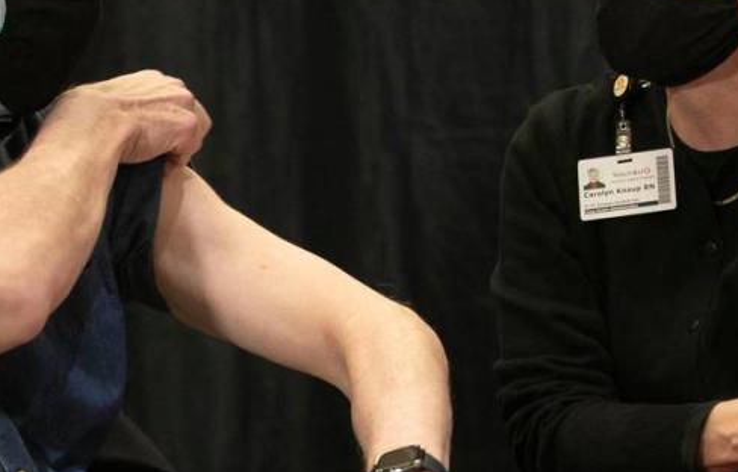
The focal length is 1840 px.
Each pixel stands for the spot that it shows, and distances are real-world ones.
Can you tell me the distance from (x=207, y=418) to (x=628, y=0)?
1.14 m

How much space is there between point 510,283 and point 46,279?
874mm

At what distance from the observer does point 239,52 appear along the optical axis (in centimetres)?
319

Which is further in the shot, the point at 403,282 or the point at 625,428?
the point at 403,282

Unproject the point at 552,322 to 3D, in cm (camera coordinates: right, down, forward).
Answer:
(25, 12, 249)

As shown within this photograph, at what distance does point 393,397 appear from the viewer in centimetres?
200

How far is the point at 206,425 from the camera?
3205mm

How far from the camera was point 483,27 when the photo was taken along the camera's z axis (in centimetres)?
321

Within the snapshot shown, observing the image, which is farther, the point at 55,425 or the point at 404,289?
the point at 404,289

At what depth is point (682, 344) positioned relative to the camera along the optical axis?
8.04 feet

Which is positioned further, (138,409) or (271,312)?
(138,409)

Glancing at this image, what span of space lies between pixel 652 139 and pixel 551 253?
0.69ft

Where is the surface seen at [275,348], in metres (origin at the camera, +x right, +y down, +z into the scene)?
(-0.11, 0.14, 2.24)

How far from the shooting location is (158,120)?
218 cm

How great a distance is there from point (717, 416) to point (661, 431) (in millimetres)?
72

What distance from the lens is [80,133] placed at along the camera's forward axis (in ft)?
6.80

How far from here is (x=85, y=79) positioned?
3209 mm

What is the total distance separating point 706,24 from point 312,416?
1.11m

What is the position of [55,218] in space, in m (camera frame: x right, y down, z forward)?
(-0.33, -0.02, 1.91)

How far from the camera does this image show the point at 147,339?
3199 millimetres

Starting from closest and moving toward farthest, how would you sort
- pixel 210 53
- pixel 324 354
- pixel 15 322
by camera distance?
pixel 15 322, pixel 324 354, pixel 210 53

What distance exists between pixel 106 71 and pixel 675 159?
1120 mm

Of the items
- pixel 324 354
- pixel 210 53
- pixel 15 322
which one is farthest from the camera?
pixel 210 53
